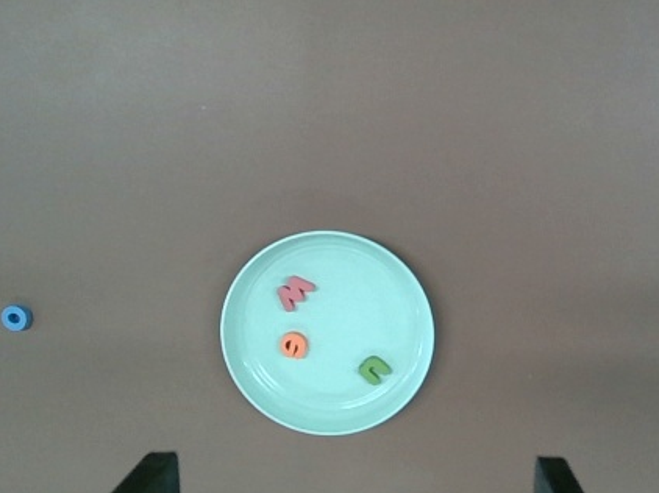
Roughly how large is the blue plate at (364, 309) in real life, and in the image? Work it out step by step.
Actual size ≈ 19.8 cm
Edges: (220, 333), (433, 333)
Size in the image = 433 − 220 = 213 px
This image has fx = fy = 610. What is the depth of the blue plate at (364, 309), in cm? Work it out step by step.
Depth = focal length × actual size ÷ size in the image = 610 × 19.8 ÷ 213 = 56.7 cm
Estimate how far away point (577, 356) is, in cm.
58.5
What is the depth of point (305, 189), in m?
0.564
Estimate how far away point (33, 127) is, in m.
0.561
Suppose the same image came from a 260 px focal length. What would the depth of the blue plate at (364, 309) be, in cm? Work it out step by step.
Depth = focal length × actual size ÷ size in the image = 260 × 19.8 ÷ 213 = 24.2 cm
